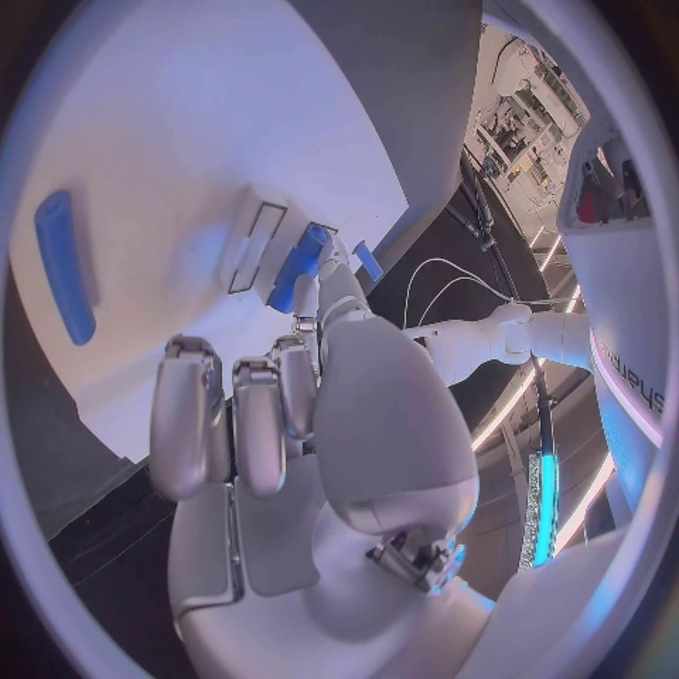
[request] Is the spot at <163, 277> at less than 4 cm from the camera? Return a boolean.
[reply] false
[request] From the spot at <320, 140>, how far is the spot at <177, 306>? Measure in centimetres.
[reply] about 11.6 cm
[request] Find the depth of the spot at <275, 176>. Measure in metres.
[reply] about 0.085 m
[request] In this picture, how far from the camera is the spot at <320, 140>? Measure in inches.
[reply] about 3.4 in
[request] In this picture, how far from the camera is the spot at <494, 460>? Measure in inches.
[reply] about 78.8 in
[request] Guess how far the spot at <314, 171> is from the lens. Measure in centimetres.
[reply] about 10.2 cm
